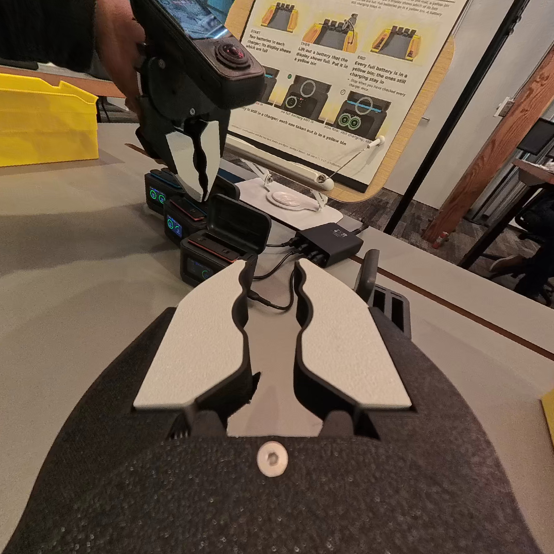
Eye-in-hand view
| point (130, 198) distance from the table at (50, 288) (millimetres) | 217 |
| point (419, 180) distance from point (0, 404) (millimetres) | 1628 |
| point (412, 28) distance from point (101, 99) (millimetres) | 1063 |
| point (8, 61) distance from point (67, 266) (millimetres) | 552 |
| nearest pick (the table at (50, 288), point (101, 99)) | table at (50, 288) |
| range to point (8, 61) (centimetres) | 48.8 |
